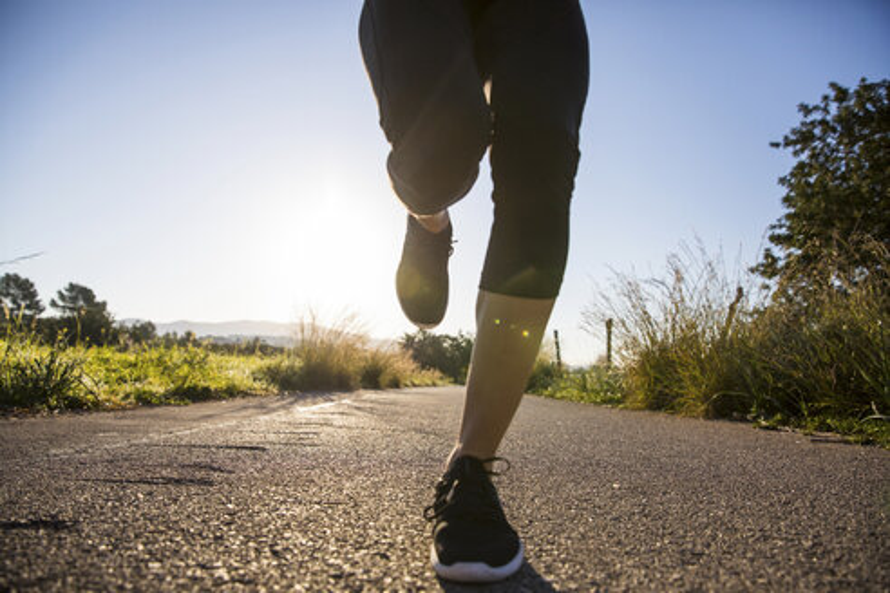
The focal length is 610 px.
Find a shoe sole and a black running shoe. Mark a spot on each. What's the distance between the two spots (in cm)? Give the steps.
Shoe sole: at (476, 568), depth ≈ 63.6 cm
Black running shoe: at (471, 527), depth ≈ 65.6 cm
Offset across the image ≈ 3.6 cm
Depth offset = 65.6 - 63.6 = 2.0 cm
Straight-line distance = sqrt(offset across the image^2 + depth offset^2) = sqrt(3.6^2 + 2.0^2) = 4.1 cm
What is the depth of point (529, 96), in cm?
71.3
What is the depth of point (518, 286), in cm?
69.8
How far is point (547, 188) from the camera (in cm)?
70.7
